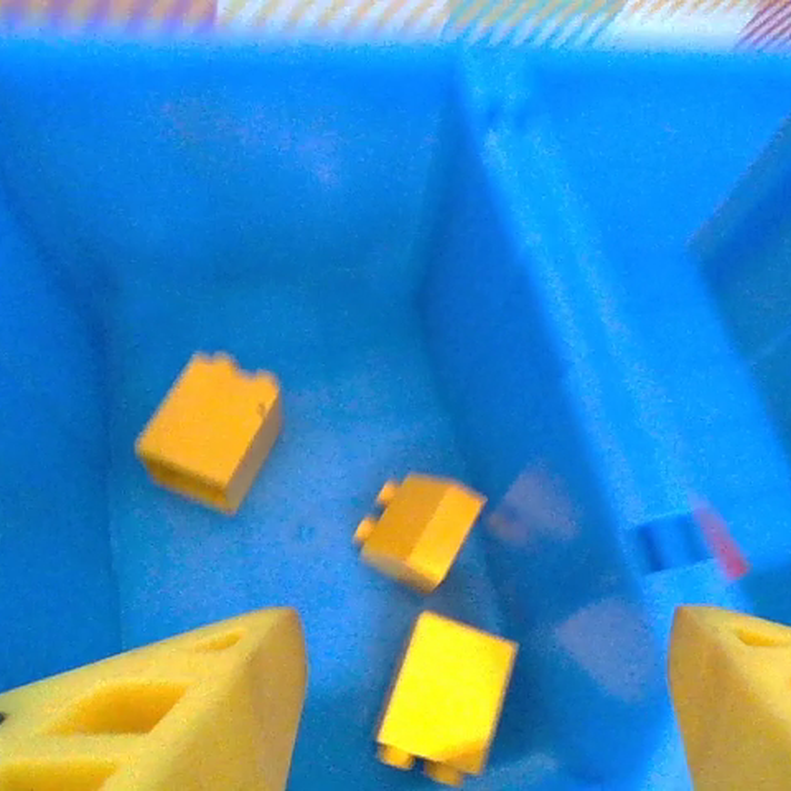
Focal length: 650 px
the blue plastic tray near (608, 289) up/down offset (gripper frame): Up: 0.02 meters.
fingertip plane to the blue plastic tray: 0.10 meters.
the yellow brick near (205, 444) left-right relation to gripper: Left.
distance from camera to the yellow brick near (205, 444): 0.21 meters.
